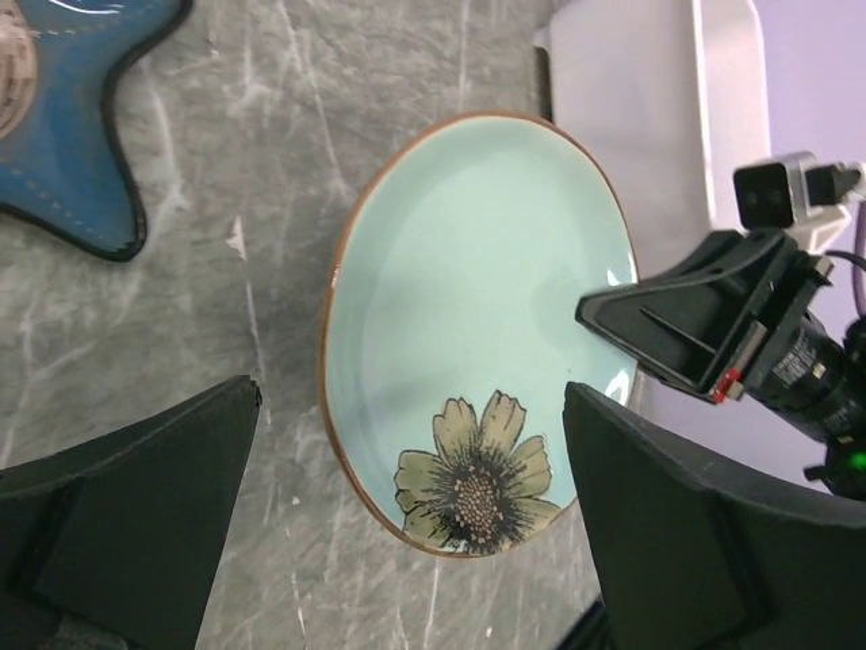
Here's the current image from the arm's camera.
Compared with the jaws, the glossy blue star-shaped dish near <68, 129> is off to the left.
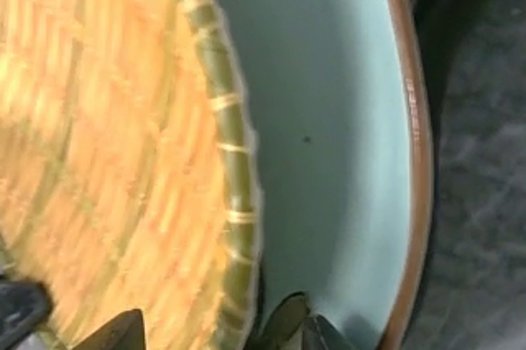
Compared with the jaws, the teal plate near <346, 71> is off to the right.
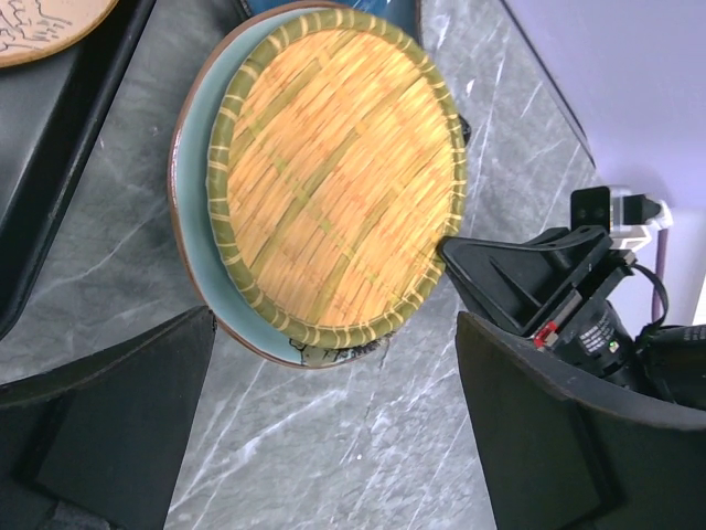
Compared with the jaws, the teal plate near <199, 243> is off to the left.
